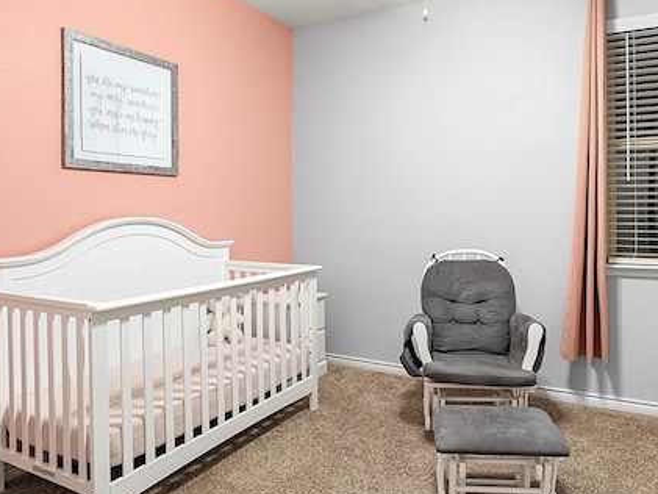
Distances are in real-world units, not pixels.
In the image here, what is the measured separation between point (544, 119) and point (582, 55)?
0.40 meters

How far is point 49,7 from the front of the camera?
2.18 m

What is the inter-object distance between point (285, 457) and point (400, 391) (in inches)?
38.5

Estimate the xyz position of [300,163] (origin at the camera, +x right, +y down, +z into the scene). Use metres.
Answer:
(-0.20, -0.64, 3.64)

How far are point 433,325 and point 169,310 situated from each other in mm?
1416

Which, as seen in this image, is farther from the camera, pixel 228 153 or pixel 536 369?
pixel 228 153

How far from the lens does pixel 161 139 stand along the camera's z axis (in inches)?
106

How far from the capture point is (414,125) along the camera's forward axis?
311 centimetres

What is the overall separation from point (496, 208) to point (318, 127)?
1469 mm

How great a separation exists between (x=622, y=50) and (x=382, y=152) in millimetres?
1580

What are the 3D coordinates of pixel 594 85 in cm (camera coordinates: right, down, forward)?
(144, -88, 238)

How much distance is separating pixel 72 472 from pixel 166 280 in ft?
3.47

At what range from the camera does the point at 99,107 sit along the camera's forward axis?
240 centimetres

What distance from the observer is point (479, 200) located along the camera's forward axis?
9.53 feet

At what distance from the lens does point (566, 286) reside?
8.70 feet

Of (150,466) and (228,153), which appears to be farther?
(228,153)

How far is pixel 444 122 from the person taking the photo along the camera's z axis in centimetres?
299

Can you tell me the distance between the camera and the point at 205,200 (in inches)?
119

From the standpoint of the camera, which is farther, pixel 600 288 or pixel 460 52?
pixel 460 52

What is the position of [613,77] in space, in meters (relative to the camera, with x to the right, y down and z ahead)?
(1.62, -0.97, 2.48)

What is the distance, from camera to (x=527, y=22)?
267cm

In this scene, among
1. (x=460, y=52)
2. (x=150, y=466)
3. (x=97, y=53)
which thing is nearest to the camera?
(x=150, y=466)

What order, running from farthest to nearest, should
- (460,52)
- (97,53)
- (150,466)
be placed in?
(460,52) → (97,53) → (150,466)
